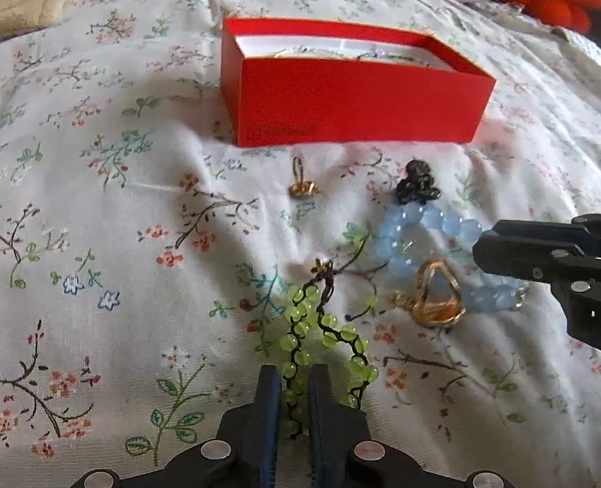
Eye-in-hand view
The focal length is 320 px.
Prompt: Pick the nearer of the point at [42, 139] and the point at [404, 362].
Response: The point at [404, 362]

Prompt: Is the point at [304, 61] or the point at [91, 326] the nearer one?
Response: The point at [91, 326]

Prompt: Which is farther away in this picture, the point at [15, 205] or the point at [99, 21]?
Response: The point at [99, 21]

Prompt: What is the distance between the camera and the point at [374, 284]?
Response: About 16.4 cm

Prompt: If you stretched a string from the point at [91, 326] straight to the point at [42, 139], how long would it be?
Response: About 16.0 cm

